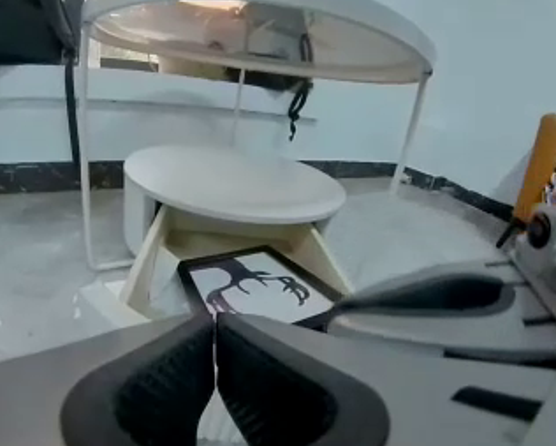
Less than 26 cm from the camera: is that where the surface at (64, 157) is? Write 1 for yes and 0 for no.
0
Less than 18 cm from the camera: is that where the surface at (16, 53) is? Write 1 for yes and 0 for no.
0
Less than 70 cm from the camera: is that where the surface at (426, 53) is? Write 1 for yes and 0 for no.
1
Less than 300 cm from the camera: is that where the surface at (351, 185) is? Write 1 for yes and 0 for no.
1
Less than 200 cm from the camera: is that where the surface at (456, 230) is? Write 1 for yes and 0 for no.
1
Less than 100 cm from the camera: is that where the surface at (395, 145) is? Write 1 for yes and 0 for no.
0
